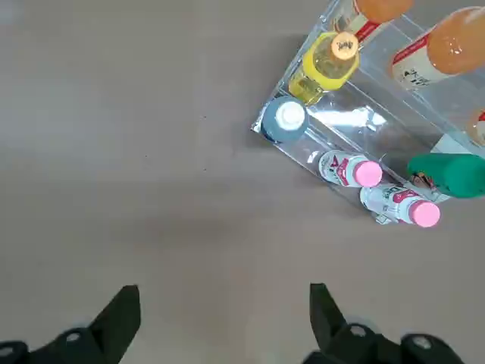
how much to move the arm left or right and up or down so it lines up with the green bottle
Report lengths in inches. Answer in a sentence.
Answer:
Slide 12.1 inches right and 1.5 inches up.
Camera view: the cap near [425, 212] left or right of the gripper? Tell me briefly.
Answer:
Should be right.
how far forward along the tool axis is the green bottle relative to the finger tips
Report lengths in inches. Tell me briefly.
Answer:
10.2 inches more.
The cap near [425, 212]: still ahead of the fingertips after they advance 30 inches in the direction they face? Yes or no?
Answer:
no
